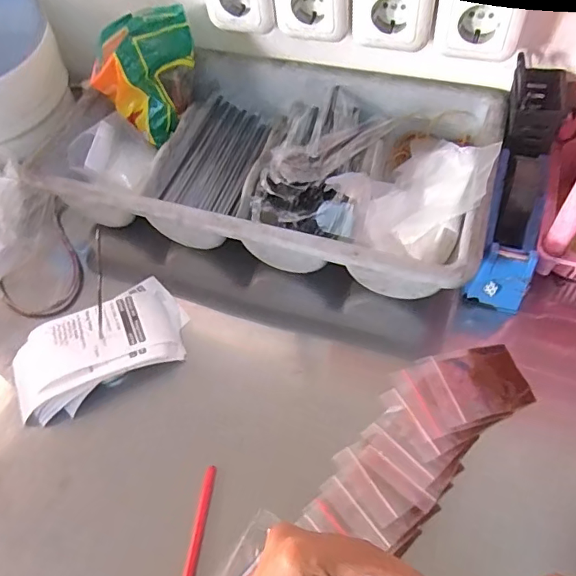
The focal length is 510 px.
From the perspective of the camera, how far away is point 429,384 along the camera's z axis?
1.577 feet

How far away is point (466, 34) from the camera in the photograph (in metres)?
0.510

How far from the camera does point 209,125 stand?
0.666 m

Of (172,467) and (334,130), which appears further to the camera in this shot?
(334,130)

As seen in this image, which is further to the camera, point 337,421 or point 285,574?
point 337,421

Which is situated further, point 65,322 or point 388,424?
point 65,322

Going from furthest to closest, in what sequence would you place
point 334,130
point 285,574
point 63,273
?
1. point 63,273
2. point 334,130
3. point 285,574

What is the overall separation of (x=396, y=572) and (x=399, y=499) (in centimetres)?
17.9

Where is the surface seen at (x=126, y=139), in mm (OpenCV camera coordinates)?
(-209, -193, 654)

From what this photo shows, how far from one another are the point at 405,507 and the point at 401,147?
0.422 meters

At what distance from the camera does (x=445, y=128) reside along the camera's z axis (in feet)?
2.055

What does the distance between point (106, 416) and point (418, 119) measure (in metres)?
0.503

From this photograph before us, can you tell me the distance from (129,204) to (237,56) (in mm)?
273

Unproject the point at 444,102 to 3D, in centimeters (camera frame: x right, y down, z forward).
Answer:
(19.0, -22.5, 61.2)

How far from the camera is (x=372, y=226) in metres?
0.550

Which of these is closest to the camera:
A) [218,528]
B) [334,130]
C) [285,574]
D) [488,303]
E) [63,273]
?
[285,574]

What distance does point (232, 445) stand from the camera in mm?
493

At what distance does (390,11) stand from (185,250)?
35.5cm

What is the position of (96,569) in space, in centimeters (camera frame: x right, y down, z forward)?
(-16.9, 24.8, 44.6)

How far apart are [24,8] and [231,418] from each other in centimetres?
64.3

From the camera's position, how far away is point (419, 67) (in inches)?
24.08

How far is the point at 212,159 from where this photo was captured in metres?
0.649

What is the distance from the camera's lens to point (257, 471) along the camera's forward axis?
18.84 inches
